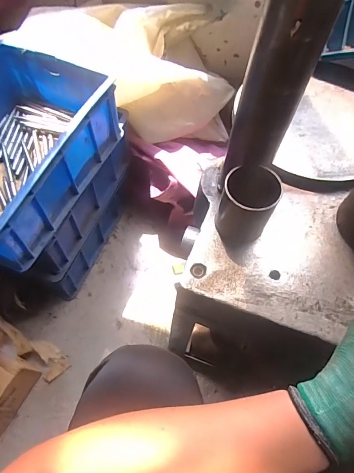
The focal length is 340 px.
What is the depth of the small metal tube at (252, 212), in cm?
44.7
